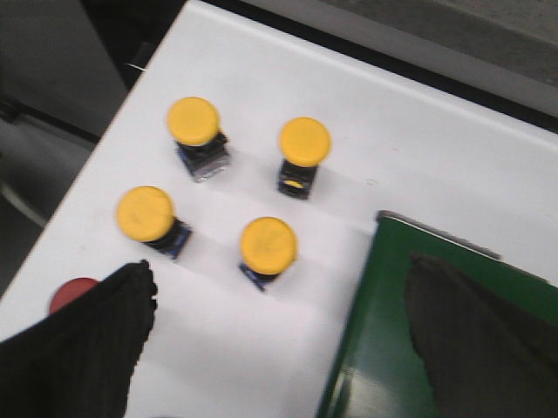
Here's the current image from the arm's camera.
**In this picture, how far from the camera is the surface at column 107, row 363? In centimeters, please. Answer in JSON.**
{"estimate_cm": 8.4}

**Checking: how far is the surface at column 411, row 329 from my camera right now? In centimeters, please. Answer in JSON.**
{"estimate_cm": 10.9}

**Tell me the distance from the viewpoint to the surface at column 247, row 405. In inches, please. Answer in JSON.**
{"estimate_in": 12.1}

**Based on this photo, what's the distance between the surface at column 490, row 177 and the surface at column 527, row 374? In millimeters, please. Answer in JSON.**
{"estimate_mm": 349}

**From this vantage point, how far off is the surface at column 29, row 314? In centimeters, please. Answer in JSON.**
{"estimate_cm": 32.4}

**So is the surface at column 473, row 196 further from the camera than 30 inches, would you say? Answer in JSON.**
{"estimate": false}

